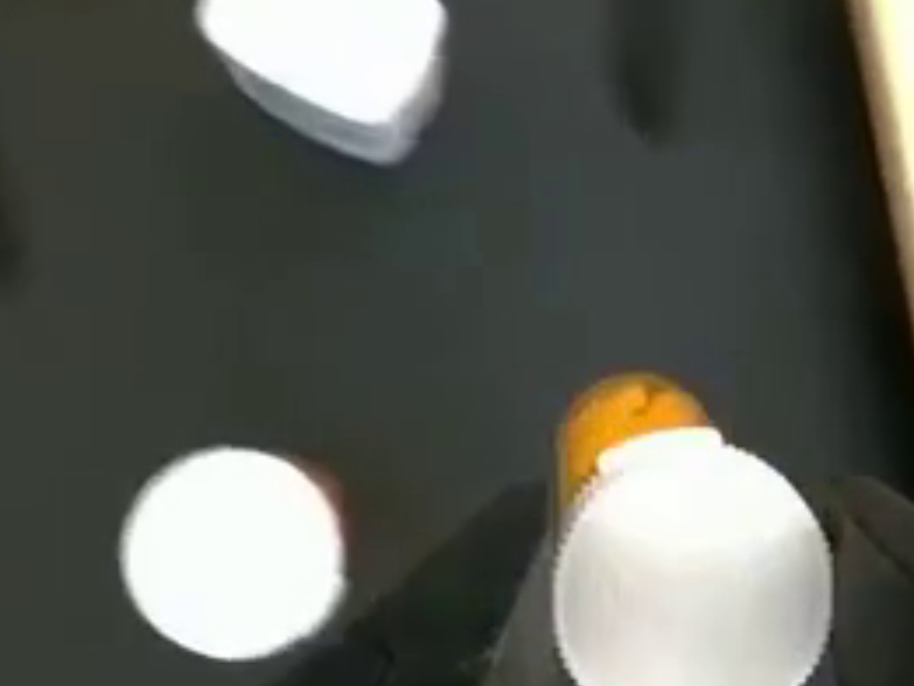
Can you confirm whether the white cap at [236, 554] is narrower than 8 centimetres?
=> Yep
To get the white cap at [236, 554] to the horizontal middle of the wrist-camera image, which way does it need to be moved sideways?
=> Right
